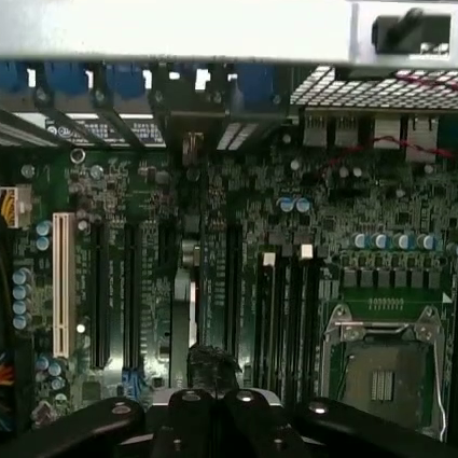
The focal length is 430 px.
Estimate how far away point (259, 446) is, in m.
0.085
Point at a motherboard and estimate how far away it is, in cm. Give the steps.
Location: (292, 257)
Endpoints: (15, 269), (457, 282)
Span in the image = sqrt((457 - 15)^2 + (282 - 269)^2) = 442 px
Actual span ≈ 27.2 cm
Distance from the camera = focal length * actual span / span in the image = 430 * 27.2 / 442 = 26.5 cm
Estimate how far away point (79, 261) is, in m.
0.259
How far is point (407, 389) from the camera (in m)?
0.263
